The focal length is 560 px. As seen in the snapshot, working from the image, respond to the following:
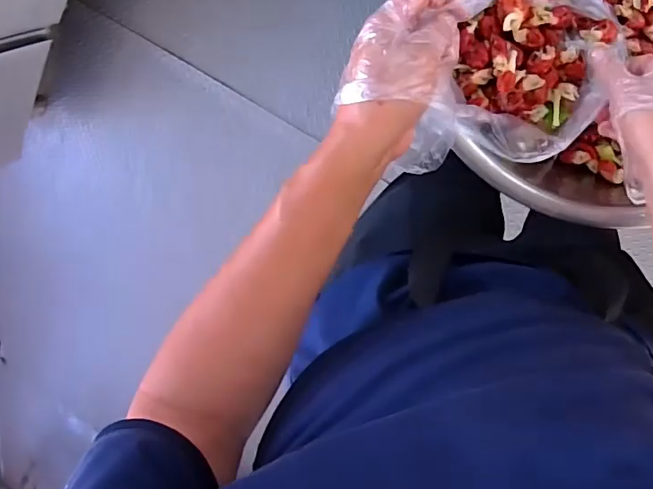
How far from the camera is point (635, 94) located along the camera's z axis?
14.33 inches

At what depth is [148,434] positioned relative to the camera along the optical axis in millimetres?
280

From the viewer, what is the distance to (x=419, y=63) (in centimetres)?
35.1

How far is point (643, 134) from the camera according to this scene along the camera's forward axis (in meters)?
0.35

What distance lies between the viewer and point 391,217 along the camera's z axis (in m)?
0.61

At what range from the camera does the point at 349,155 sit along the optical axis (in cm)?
35.7

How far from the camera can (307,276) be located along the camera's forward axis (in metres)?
0.37
